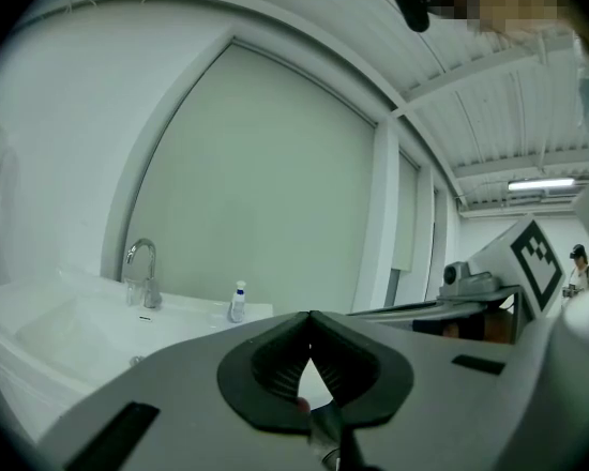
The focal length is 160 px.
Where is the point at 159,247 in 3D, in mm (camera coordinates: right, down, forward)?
(-628, 54, 638)

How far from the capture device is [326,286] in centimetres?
106.7

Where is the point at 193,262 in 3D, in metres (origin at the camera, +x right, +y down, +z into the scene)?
(-0.485, 0.128, 0.710)

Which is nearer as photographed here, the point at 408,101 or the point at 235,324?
the point at 235,324

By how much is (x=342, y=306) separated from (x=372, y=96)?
1889 mm

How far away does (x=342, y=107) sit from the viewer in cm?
117.4

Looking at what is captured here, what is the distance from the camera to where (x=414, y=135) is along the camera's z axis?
58.93 inches

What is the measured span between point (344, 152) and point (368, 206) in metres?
0.492

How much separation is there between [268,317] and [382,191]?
125.8cm

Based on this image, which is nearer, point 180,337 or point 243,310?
point 180,337

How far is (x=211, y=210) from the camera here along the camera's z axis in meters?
0.752

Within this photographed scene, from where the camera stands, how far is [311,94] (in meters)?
1.026

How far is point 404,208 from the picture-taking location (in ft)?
5.247

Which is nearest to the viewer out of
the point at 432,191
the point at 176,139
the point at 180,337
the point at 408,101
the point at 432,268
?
the point at 180,337

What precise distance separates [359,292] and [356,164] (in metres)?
1.062

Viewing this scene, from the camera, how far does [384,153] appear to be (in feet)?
4.115

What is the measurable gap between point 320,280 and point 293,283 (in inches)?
7.89

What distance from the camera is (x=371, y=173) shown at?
131.3cm

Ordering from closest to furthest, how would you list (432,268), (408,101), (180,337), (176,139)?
(180,337) < (176,139) < (408,101) < (432,268)

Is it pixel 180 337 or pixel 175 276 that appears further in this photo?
pixel 175 276

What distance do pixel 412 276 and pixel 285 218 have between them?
69.48 inches

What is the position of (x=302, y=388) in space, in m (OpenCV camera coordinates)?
(0.010, 0.338, 0.277)

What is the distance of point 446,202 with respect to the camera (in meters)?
2.047
